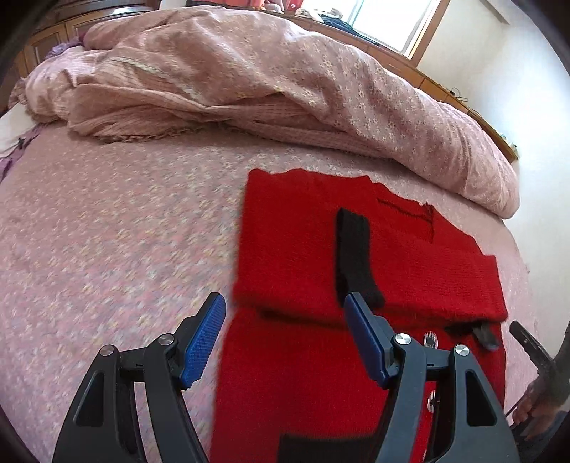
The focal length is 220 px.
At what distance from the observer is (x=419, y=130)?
0.287 metres

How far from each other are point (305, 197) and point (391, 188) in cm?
20.0

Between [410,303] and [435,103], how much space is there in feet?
1.377

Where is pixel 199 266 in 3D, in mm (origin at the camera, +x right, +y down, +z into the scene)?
(-78, 25, 189)

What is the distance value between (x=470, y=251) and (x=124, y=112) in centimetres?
63.7

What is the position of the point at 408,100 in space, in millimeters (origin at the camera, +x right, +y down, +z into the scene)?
(201, -226, 263)

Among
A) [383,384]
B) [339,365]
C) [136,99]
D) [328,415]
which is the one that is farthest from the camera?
[136,99]

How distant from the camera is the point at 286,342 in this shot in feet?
0.524

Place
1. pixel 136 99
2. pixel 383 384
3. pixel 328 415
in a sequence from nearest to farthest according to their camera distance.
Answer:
pixel 383 384
pixel 328 415
pixel 136 99

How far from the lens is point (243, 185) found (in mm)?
255

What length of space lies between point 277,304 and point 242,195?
13.8 centimetres

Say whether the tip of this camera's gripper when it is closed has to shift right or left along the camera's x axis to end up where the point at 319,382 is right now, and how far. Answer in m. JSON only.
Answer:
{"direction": "right", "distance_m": 0.027}

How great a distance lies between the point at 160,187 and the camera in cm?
22.3

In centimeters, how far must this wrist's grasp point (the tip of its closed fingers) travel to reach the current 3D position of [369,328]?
6.0

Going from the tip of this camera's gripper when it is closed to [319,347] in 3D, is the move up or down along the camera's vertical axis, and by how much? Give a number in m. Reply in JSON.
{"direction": "down", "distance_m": 0.055}

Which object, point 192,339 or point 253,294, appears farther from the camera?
point 253,294

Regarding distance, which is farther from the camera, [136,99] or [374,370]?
[136,99]

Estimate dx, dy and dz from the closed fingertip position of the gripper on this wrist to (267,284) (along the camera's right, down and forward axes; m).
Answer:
(-0.014, 0.000, 0.036)

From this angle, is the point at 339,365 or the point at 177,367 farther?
the point at 339,365

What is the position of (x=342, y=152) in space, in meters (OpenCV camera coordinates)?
(0.100, -0.152, 0.354)

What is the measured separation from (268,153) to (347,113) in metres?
0.128

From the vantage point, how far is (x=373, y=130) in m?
0.287

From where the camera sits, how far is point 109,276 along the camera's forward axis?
0.153 meters

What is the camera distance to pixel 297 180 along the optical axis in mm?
262

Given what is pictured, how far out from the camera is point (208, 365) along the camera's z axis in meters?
0.141

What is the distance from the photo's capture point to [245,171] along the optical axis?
26.6cm

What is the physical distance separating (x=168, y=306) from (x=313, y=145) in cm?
30.8
